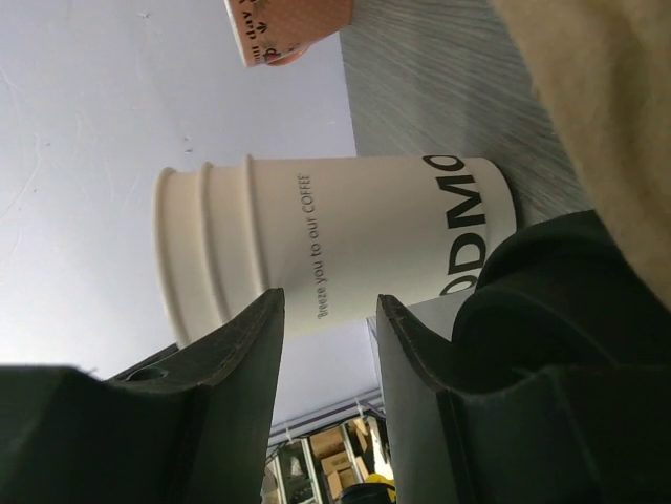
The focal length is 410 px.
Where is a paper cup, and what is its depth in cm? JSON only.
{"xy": [339, 231], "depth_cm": 15.6}
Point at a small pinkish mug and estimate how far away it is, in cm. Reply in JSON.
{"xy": [274, 30], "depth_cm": 28.6}
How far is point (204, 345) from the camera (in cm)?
9.1
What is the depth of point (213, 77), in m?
0.410
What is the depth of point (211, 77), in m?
0.410
